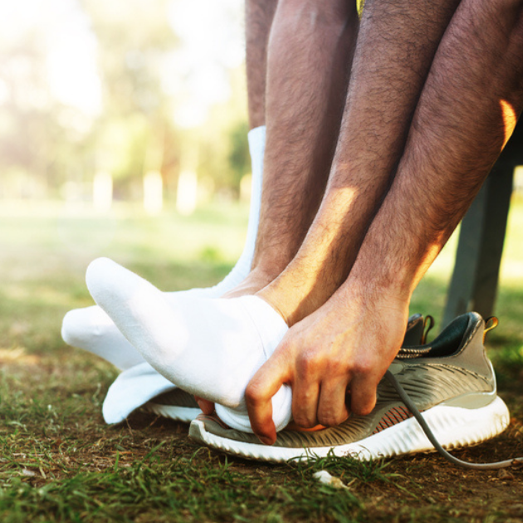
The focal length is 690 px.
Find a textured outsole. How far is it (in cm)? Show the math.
Location: (386, 439)
Opposite edges: (191, 437), (506, 424)
Size in the image = √((506 - 191)² + (437 - 424)²) = 315 px
Actual size ≈ 27.4 cm
Distance = focal length × actual size / size in the image = 690 × 27.4 / 315 = 60.0 cm
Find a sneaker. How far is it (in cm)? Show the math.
Location: (390, 423)
Opposite edges: (198, 442), (496, 381)
Size in the image = √((496 - 198)² + (442 - 381)²) = 304 px
Actual size ≈ 27.1 cm
Distance = focal length × actual size / size in the image = 690 × 27.1 / 304 = 61.5 cm
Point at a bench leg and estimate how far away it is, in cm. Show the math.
Location: (481, 245)
Opposite edges: (448, 321), (502, 157)
Size in the image = √((502 - 448)² + (321 - 157)²) = 173 px
Actual size ≈ 24.4 cm
Distance = focal length × actual size / size in the image = 690 × 24.4 / 173 = 97.3 cm
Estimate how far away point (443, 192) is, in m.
0.58
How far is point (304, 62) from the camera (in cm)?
72.6
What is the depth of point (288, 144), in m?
0.72
